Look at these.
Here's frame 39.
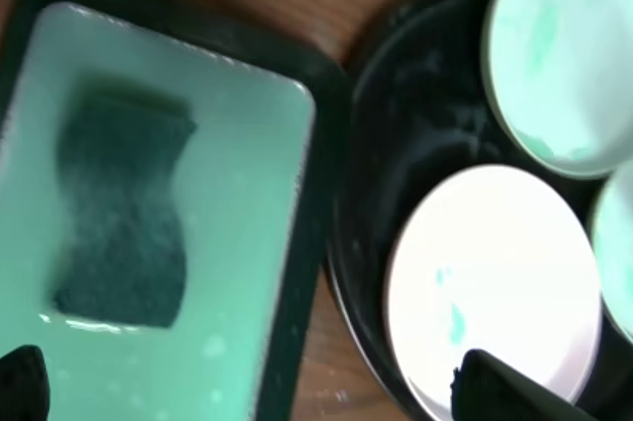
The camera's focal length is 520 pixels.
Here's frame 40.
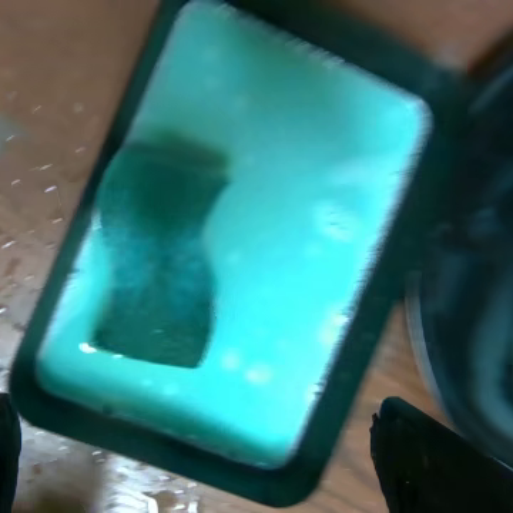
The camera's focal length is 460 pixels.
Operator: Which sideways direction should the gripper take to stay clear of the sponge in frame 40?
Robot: right
